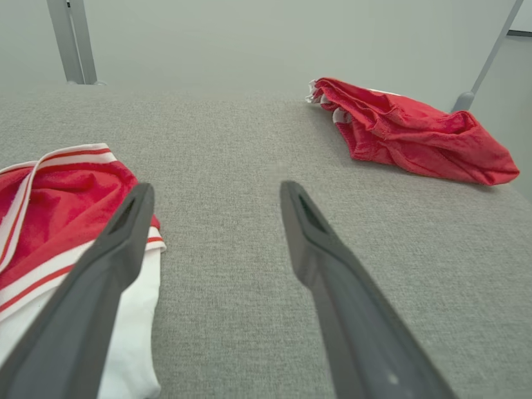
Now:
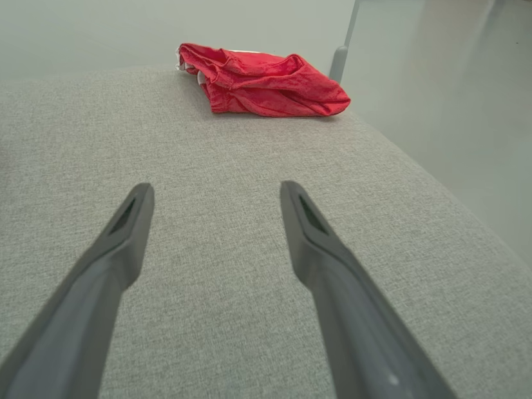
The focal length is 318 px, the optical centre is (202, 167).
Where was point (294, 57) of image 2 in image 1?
[463, 114]
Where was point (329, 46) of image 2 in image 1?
[454, 92]
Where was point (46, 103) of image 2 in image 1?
[179, 119]
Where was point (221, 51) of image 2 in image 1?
[385, 98]
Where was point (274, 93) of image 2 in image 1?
[431, 151]
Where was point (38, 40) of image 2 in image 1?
[157, 48]
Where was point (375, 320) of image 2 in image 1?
on the gripper
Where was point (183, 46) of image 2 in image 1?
[324, 81]
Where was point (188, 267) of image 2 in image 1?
hidden
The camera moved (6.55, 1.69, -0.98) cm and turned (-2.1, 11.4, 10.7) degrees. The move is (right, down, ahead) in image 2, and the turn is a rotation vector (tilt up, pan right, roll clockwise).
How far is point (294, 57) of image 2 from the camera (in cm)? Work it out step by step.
Same point in image 1: (463, 114)
Lens distortion: too large to triangulate
Depth ≈ 31.9 cm
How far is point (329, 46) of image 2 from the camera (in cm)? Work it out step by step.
Same point in image 1: (454, 92)
Lens distortion: too large to triangulate
Depth ≈ 91.9 cm
